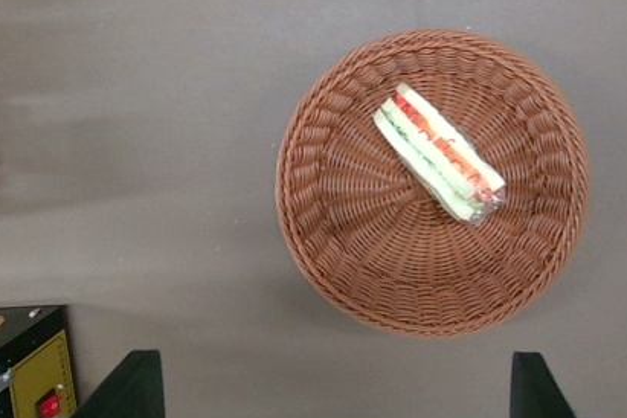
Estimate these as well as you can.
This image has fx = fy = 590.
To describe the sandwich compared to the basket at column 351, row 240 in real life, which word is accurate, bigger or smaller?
smaller
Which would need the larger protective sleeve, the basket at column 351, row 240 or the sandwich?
the basket
